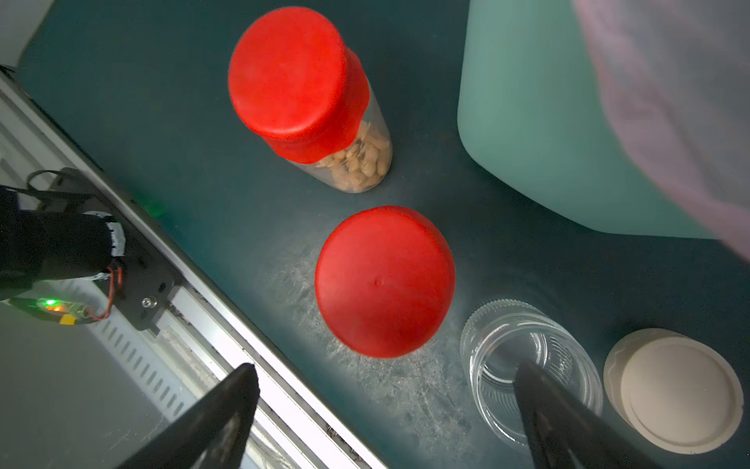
How much lateral travel brings the tool tip in line with the empty jar at 499,333? Answer in a sentence.
=> Centering the tool tip on the empty jar at 499,333 calls for a sideways translation of 7.7 centimeters to the right.
To reach the red-lid jar at 383,280, how far do I go left or right, up or down, forward or back? Answer in a sentence.
=> The arm brings its fingertips to the red-lid jar at 383,280 by translating the gripper 0.1 centimeters to the left, 1.5 centimeters up and 3.4 centimeters forward.
camera to the empty jar at 499,333 distance pls
Answer in a sentence.
=> The camera is separated from the empty jar at 499,333 by 18.0 centimeters.
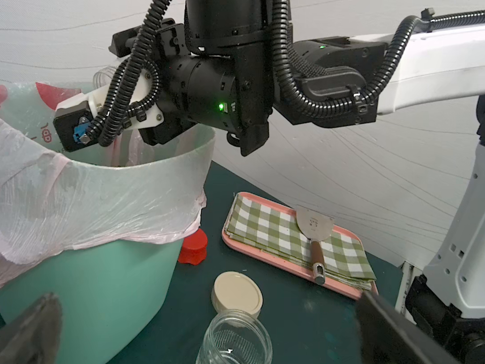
How much lateral travel brings the tool tip in line with the bag at 44,185? Answer in a sentence.
=> Centering the tool tip on the bag at 44,185 calls for a sideways translation of 12.3 centimeters to the left.
camera to the loose cap at 193,248 distance pls
Answer in a sentence.
=> The camera is separated from the loose cap at 193,248 by 51.0 centimeters.
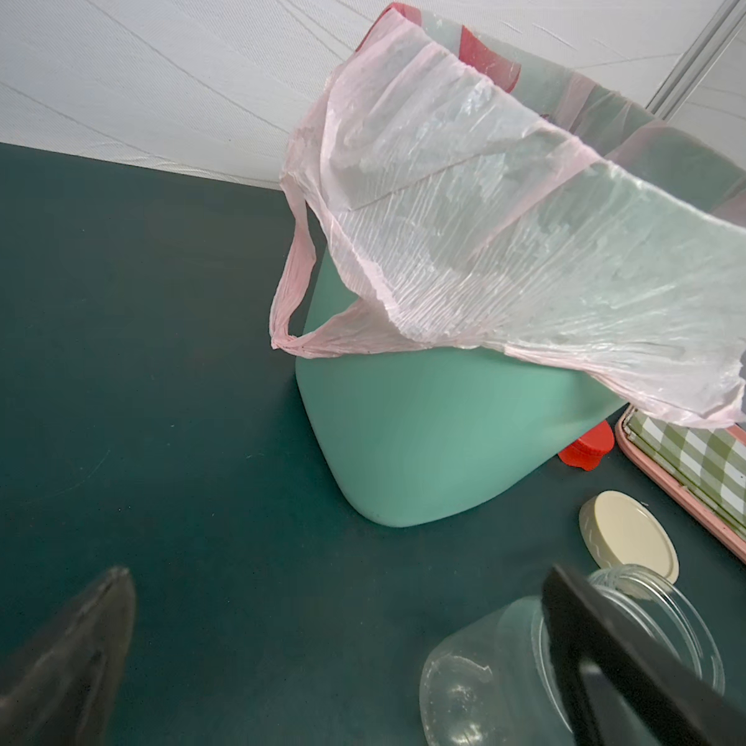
How much lateral travel brings the tool tip in line with the empty jar at 477,684? Answer in a sentence.
=> Centering the tool tip on the empty jar at 477,684 calls for a sideways translation of 8.8 centimeters to the right.
camera to the empty jar at 477,684 distance pls
Answer in a sentence.
=> The camera is separated from the empty jar at 477,684 by 26.3 centimeters.
